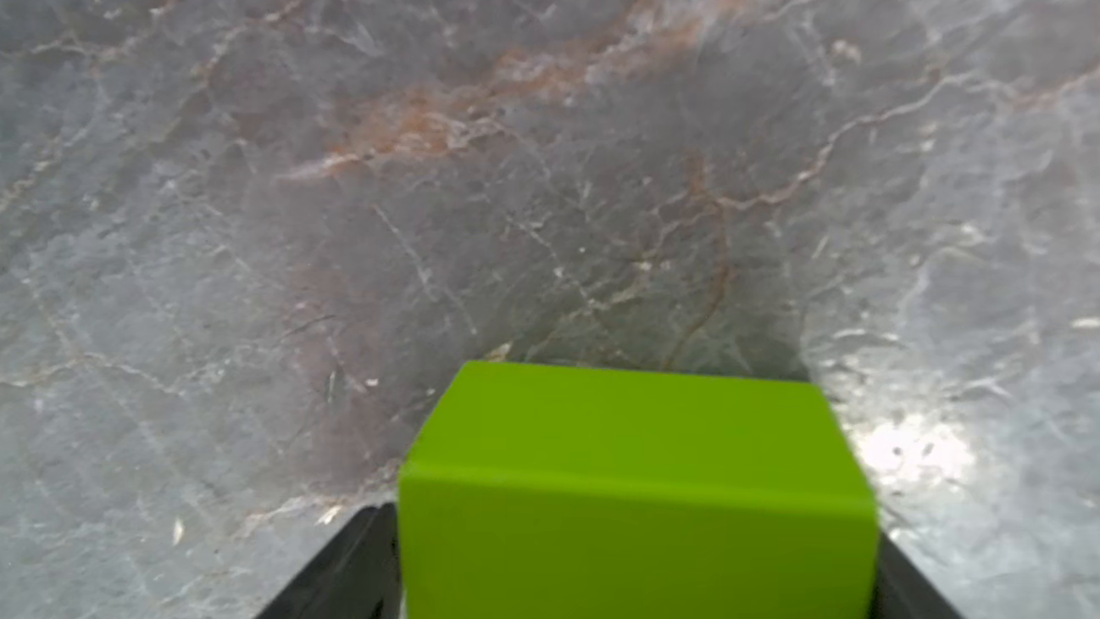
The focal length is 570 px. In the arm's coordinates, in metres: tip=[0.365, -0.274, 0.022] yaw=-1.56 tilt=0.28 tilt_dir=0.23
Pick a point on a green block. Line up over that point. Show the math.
Green block: pixel (636, 526)
Spot straight below the gripper: (595, 546)
Offset right in the picture ≈ 0.006 m
Offset up in the picture ≈ 0.017 m
Picture right, in the arm's axes = (cos(yaw), sin(yaw)) = (cos(-1.56), sin(-1.56)) = (0.011, -1.000)
Picture up, in the arm's axes = (-sin(yaw), cos(yaw)) = (1.000, 0.011)
Move = offset right × picture right + offset up × picture up = 0.006 × (0.011, -1.000) + 0.017 × (1.000, 0.011) = (0.017, -0.006) m
Goal = tip + move = (0.365, -0.274) + (0.017, -0.006) = (0.382, -0.280) m
Distance to move = √(0.017² + (-0.006)²) = 0.018 m
Lined up before the move (within 0.02 m)? 0.018 < 0.02, so yes
